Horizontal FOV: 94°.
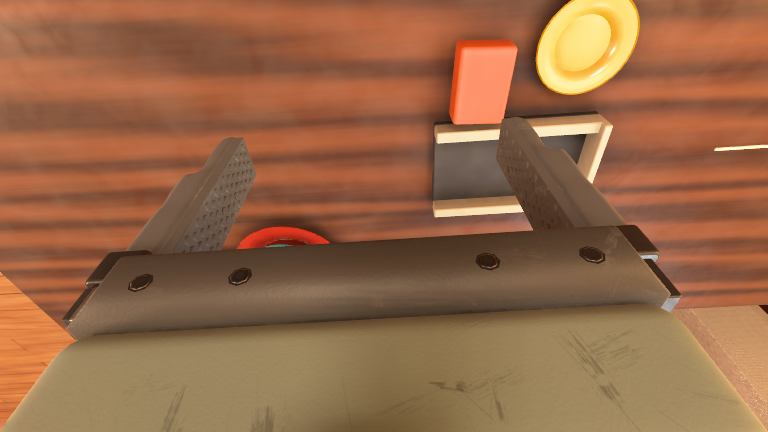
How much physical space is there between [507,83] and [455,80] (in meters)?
0.047

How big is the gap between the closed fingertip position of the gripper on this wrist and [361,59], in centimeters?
21.4

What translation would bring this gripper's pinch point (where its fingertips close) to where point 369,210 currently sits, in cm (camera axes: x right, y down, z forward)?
(-1.4, 2.4, 29.4)

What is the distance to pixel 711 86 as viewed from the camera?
36.0cm

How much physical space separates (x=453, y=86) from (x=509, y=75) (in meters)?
0.051

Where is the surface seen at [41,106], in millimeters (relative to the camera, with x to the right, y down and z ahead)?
(-347, -111, 363)

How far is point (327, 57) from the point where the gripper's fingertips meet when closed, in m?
0.218

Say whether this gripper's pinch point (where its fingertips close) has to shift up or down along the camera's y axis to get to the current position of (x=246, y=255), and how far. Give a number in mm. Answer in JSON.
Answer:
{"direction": "down", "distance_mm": 39}

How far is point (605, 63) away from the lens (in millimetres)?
335

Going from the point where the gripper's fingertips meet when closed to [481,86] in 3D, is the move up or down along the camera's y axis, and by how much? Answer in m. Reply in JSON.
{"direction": "up", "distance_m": 0.088}

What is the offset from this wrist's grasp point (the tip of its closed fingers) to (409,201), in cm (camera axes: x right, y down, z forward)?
(3.6, 1.2, 28.6)

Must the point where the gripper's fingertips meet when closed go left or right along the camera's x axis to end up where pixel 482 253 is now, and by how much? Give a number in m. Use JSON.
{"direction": "right", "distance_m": 0.025}

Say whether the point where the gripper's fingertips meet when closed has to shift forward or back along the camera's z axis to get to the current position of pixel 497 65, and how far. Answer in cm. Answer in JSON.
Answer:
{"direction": "forward", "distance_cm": 15.6}

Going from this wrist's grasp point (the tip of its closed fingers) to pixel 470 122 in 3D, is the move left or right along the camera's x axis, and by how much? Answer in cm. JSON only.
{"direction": "right", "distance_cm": 8.9}

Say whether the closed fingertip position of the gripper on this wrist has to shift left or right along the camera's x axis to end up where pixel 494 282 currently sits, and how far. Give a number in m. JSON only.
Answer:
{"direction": "right", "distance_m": 0.026}

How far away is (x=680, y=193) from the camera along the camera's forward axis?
44.5 centimetres

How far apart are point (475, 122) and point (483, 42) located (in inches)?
2.78

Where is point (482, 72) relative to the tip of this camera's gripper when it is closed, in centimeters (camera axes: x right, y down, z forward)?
(9.3, -9.8, 16.0)

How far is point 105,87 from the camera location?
1.156 feet

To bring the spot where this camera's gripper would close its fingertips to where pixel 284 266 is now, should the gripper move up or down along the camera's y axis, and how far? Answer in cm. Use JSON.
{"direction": "down", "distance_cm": 4.1}
